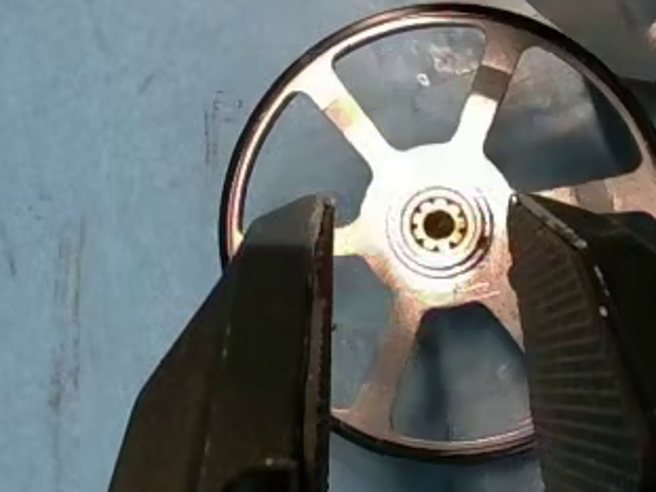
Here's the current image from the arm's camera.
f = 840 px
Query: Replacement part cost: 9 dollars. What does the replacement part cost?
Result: The replacement part costs 9 dollars.
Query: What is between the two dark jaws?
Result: The hub of a spoked metal wheel
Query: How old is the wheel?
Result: The photo can't show how old the wheel is.
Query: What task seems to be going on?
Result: Gripping or positioning a metal wheel
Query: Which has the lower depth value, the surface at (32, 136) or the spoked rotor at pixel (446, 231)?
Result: The spoked rotor at pixel (446, 231).
